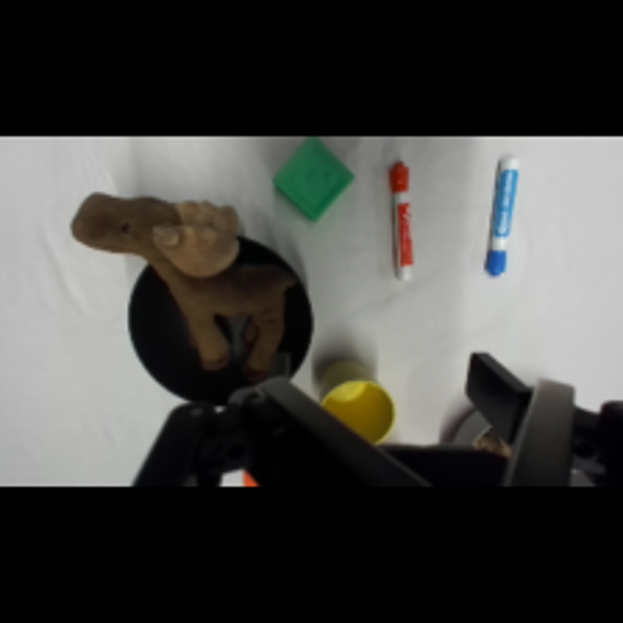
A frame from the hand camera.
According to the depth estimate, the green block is 317 mm from the camera.
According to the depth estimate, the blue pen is 371 mm from the camera.
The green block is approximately 53 mm in width.
